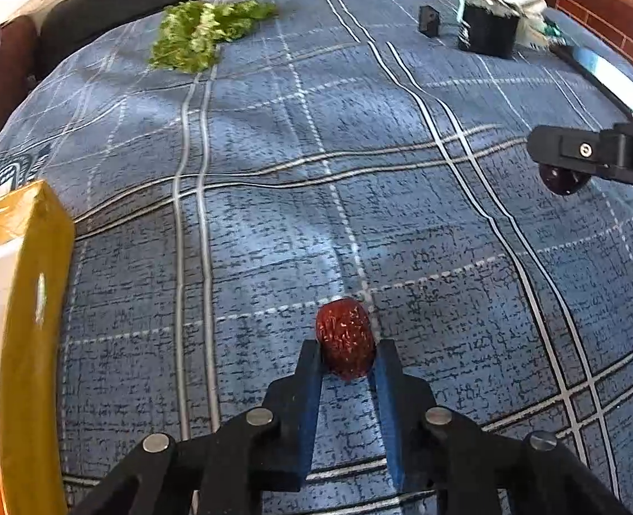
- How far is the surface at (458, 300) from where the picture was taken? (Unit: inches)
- 5.4 inches.
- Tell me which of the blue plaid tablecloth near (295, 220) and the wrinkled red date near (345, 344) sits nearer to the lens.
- The wrinkled red date.
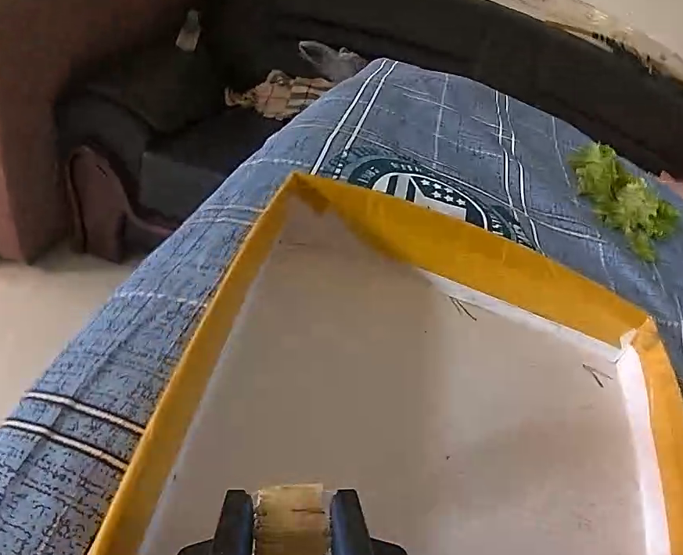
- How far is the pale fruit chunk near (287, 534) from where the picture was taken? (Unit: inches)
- 4.2 inches.
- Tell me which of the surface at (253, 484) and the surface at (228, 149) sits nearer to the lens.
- The surface at (253, 484).
